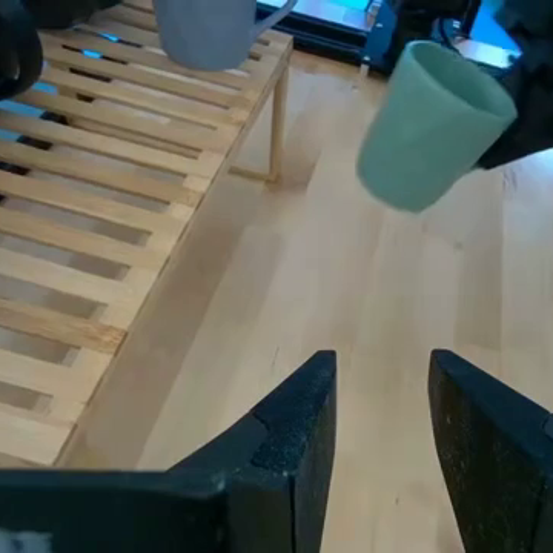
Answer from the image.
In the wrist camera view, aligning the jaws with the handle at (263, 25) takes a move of 70 millimetres left and 114 millimetres up.
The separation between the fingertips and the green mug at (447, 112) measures 273 millimetres.
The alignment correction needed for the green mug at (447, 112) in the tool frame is 66 millimetres right and 48 millimetres up.
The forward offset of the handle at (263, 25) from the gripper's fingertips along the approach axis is 355 millimetres.
